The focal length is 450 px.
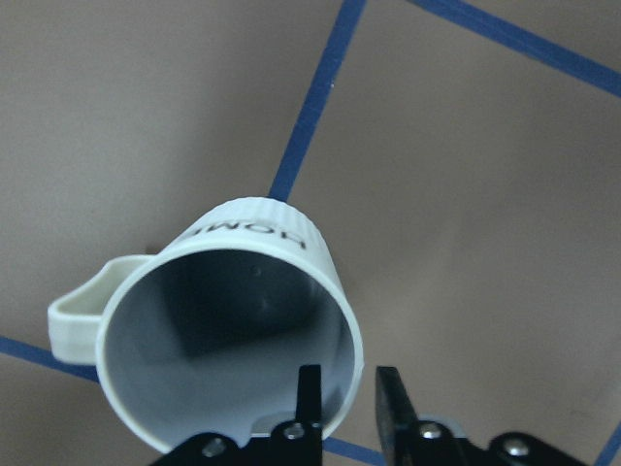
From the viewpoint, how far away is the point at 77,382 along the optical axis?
0.249m

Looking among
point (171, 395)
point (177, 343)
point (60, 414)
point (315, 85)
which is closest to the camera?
point (171, 395)

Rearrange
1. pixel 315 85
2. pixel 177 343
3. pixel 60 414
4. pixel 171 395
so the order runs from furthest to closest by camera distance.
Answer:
pixel 60 414 → pixel 315 85 → pixel 177 343 → pixel 171 395

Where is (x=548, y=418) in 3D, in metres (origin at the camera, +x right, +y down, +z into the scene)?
(0.139, 0.111, 0.266)

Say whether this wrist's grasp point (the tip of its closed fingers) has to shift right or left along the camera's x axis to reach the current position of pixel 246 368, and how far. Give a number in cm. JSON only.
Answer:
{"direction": "left", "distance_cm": 4.3}

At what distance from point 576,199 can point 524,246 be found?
3.5cm

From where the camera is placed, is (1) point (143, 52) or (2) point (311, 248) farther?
(1) point (143, 52)

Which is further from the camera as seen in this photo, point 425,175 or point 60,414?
point 60,414

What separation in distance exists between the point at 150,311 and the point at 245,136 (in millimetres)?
93

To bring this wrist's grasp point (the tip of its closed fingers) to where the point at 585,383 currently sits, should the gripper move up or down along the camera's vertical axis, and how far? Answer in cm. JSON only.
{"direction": "down", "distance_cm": 3.0}

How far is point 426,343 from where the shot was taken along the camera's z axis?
250mm

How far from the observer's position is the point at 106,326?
0.137 metres

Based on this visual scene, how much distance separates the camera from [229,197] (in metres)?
0.226

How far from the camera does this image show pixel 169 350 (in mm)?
185

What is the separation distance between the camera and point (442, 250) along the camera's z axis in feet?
0.777

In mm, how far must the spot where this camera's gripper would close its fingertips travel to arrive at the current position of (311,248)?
55

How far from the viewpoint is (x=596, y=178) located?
0.755 ft

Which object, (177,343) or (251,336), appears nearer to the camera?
(177,343)

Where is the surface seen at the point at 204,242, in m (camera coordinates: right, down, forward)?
(-0.033, 0.003, 0.135)

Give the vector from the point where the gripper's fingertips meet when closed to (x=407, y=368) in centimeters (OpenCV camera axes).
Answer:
(4.0, 1.9, 9.3)

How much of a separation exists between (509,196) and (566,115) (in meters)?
0.047

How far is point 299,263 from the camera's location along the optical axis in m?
0.142

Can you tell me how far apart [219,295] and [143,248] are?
0.151ft

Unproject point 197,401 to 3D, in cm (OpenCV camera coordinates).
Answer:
(-4.5, 6.5, 17.3)

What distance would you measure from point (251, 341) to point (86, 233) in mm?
100

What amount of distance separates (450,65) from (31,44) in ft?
0.640

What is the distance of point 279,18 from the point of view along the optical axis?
20.6 cm
